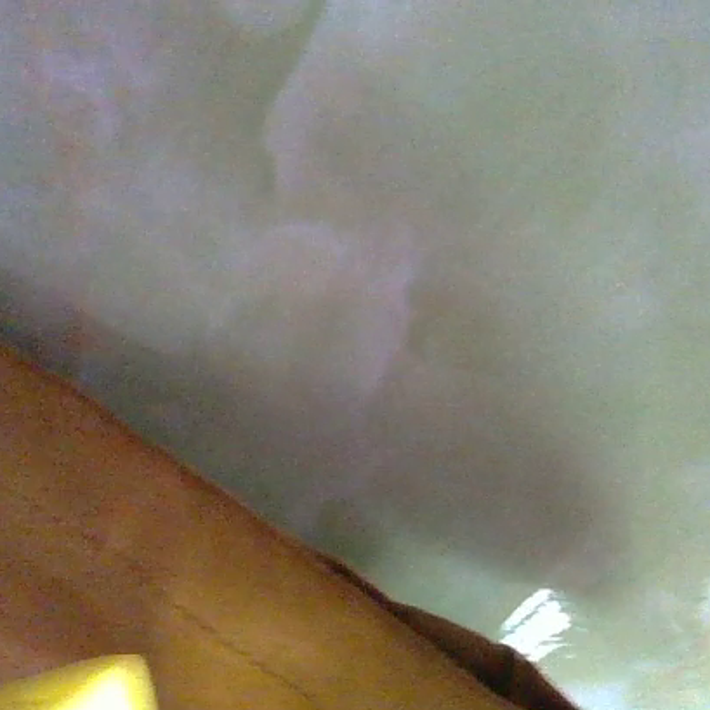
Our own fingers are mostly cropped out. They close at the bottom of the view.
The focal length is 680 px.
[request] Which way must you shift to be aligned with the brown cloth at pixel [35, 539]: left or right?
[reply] left
